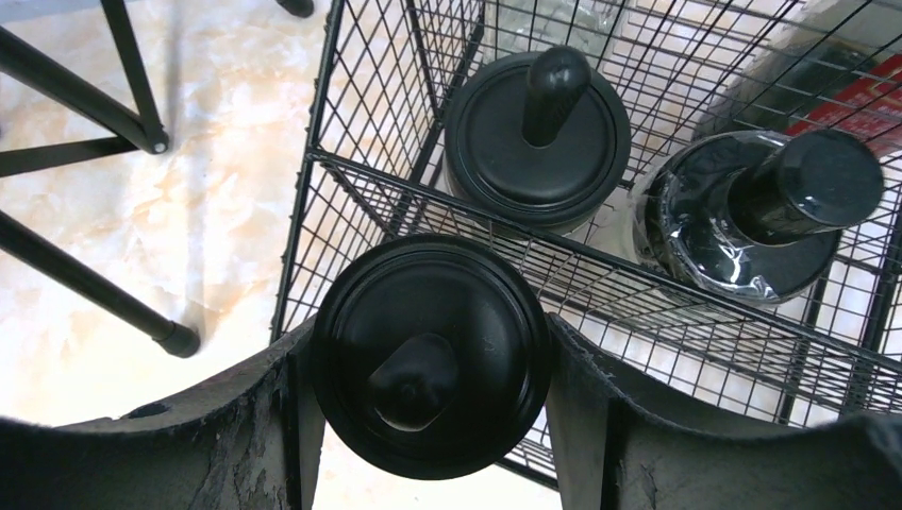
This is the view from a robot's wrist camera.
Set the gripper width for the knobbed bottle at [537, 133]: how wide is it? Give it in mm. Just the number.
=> 61
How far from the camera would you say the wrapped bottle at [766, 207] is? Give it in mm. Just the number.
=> 118
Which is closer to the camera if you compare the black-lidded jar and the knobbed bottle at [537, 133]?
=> black-lidded jar
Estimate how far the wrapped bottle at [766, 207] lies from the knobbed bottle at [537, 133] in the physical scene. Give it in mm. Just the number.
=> 64
